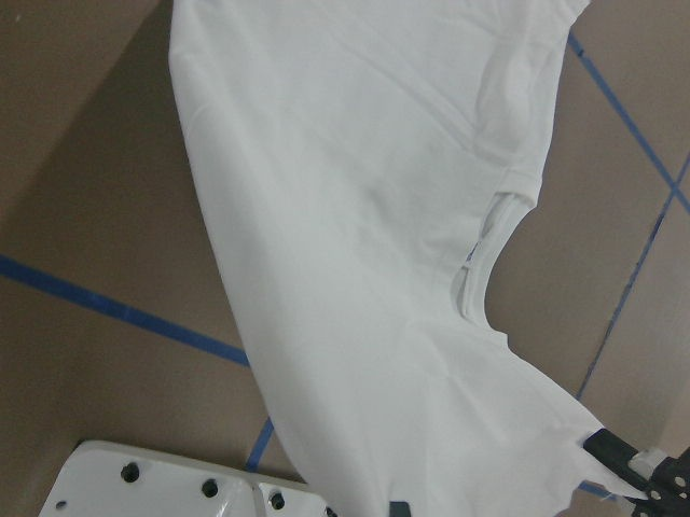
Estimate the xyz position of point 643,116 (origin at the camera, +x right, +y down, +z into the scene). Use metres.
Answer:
(0.347, -0.169, 0.583)

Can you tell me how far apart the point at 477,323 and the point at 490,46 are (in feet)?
0.791

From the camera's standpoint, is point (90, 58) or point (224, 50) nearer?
point (90, 58)

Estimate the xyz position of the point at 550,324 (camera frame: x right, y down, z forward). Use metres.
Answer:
(0.231, 0.071, 0.565)

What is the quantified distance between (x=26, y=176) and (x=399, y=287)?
10.52 inches

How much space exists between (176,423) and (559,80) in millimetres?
457

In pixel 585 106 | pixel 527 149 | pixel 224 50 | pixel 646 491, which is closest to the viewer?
pixel 224 50

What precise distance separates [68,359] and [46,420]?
4.1cm

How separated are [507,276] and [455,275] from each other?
0.301 feet

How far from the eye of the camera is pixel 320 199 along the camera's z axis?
1.191 ft

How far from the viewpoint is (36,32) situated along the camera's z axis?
10.63 inches

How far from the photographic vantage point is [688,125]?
0.641m

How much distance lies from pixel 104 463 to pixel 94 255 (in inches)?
5.20

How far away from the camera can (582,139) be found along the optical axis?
531 mm

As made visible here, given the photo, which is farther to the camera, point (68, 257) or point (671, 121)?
point (671, 121)

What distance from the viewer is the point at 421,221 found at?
1.369ft

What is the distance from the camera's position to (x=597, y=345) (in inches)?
24.75

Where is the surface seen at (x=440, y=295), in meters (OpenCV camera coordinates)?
(0.082, 0.030, 0.436)

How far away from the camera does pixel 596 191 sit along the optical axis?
1.845 ft

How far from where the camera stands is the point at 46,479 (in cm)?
31.5

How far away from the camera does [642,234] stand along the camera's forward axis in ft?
2.078

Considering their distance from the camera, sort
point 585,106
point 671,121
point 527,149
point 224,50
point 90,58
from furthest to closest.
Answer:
point 671,121
point 585,106
point 527,149
point 224,50
point 90,58

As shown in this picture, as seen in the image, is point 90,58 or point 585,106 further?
point 585,106
